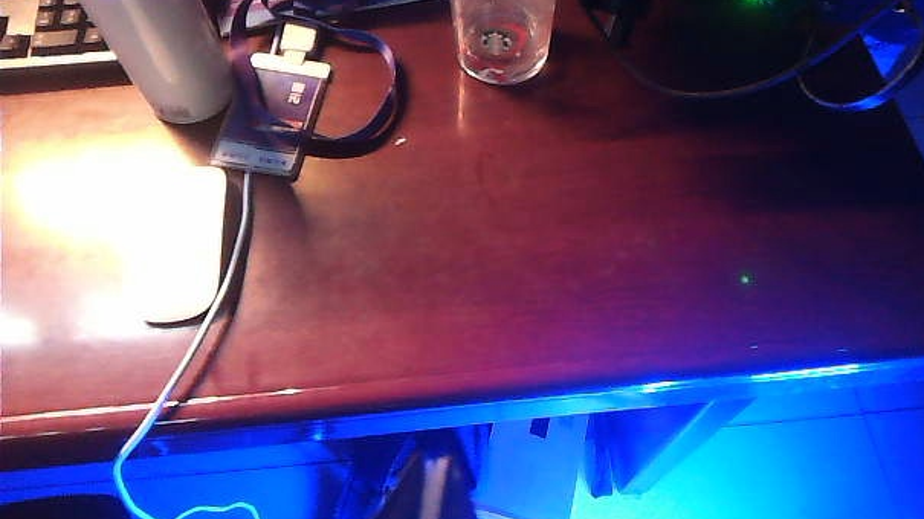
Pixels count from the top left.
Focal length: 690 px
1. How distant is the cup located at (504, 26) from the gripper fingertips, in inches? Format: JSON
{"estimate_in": 16.3}
